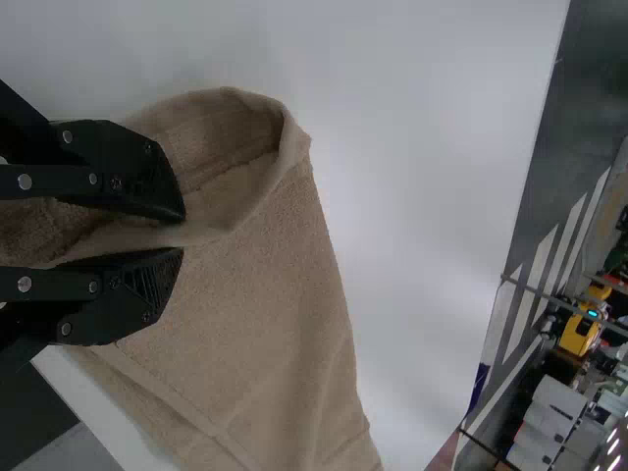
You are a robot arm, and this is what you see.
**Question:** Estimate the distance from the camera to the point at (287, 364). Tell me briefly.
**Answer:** I'd say 1.1 feet.

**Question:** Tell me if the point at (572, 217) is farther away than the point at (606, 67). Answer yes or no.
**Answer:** Yes

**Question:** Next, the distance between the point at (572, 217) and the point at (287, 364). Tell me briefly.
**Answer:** About 19.2 feet.

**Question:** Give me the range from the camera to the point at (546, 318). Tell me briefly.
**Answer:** 22.1 feet.

